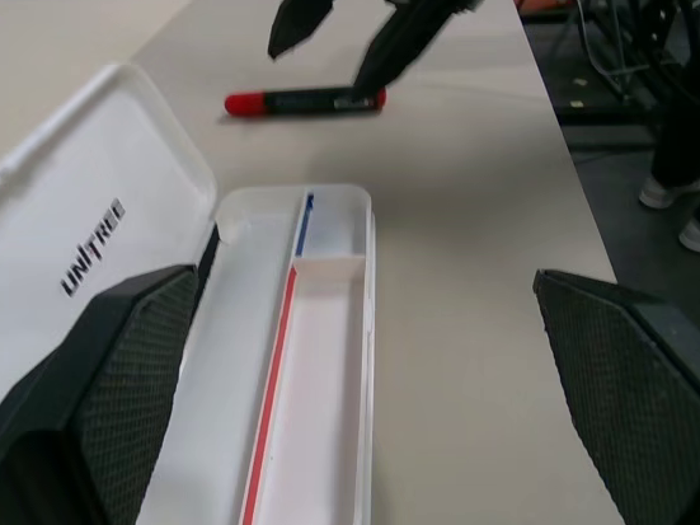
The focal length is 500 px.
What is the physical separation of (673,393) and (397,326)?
173 millimetres

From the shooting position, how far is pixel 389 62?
22.6 centimetres

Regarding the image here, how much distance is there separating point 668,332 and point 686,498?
21 millimetres

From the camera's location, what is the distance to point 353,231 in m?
0.276

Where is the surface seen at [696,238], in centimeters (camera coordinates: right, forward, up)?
(80.0, 116.6, 5.6)

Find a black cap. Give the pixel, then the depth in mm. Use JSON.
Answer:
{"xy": [304, 103], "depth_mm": 388}

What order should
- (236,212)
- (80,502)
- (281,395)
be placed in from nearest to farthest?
1. (80,502)
2. (281,395)
3. (236,212)

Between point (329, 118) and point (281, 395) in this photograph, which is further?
point (329, 118)

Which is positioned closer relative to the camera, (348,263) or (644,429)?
(644,429)

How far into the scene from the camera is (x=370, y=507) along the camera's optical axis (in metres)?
0.178

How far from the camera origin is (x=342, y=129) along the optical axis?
0.372 metres

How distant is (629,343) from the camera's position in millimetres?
72

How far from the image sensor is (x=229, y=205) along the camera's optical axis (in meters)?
0.297

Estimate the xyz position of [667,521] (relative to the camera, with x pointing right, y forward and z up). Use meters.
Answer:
(0.041, 0.066, -0.034)

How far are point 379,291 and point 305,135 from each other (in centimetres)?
16.7

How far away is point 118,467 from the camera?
0.066 metres

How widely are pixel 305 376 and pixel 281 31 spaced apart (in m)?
0.190

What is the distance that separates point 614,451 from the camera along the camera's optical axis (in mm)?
76
